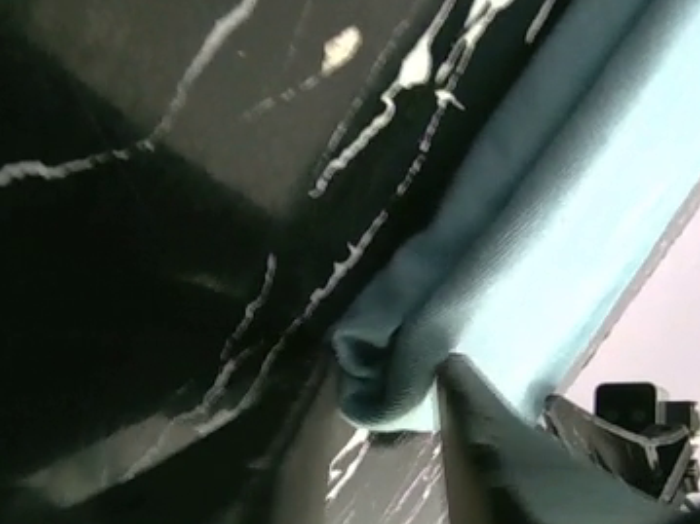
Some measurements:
> What's the range from the camera to the shirt at (601, 133)? Tell me briefly.
Maybe 142 millimeters.
> Would you say the surface at (114, 507) sits under 30 millimeters away from the camera? Return a boolean.
false
> Kindly provide the distance between the shirt at (601, 133) and the surface at (14, 443). Tell me briefly.
About 111 millimeters apart.
> how far away is the surface at (14, 443) from the camera in this shot
Tell me briefly.
I'd estimate 92 millimeters.
> Guess how far the surface at (350, 123) is from the lens. Tell me briefly.
About 109 millimeters from the camera.
